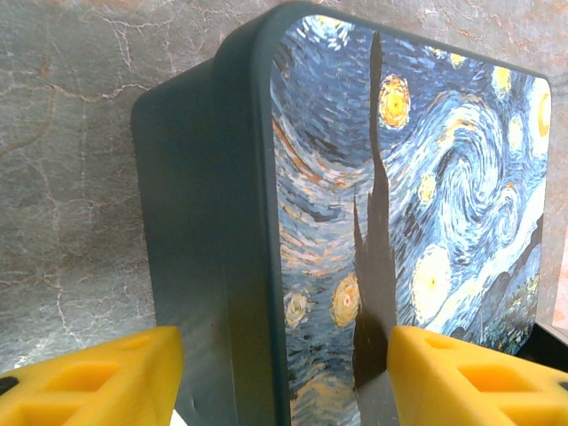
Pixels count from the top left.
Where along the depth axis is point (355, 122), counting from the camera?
Roughly 0.076 m.
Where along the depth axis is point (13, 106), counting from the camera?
Roughly 0.095 m.
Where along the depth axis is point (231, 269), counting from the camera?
Roughly 0.075 m.
